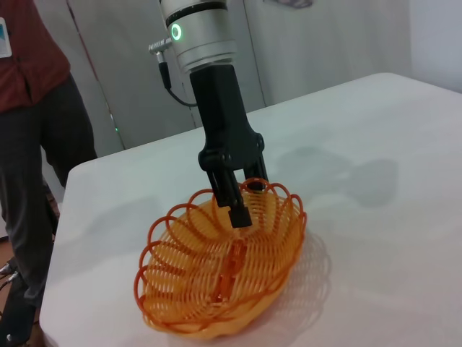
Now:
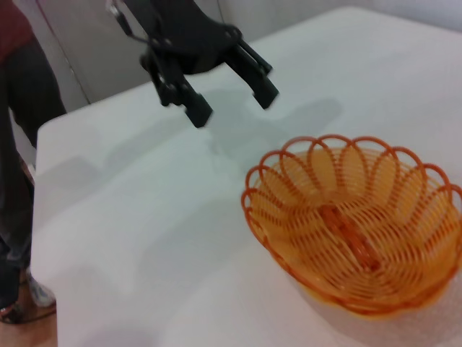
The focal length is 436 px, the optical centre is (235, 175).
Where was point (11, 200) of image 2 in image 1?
[35, 237]
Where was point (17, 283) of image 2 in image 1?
[31, 321]
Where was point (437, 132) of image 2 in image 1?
out of view
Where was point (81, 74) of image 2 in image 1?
[115, 119]
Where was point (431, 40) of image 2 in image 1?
out of view
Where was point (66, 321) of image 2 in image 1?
out of view
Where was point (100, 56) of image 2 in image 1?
[136, 103]
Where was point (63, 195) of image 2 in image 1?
[82, 241]
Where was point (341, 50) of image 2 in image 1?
[373, 112]
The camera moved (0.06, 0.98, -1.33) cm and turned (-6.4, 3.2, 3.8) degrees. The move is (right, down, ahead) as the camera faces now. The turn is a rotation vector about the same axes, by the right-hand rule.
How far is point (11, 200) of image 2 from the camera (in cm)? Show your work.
In image 1: (35, 237)
Lens distortion: small
Corrected for the turn = (35, 237) rotated by (6.4, -3.2, -3.8) degrees = (10, 203)
Shift in y = 203 − 200 = 3 px, too small to triangulate
Estimated depth ≈ 142.1 cm
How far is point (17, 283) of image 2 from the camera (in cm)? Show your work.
In image 1: (31, 321)
Lens distortion: small
Corrected for the turn = (31, 321) rotated by (6.4, -3.2, -3.8) degrees = (16, 286)
Shift in y = 286 − 283 = 3 px, too small to triangulate
Estimated depth ≈ 157.9 cm
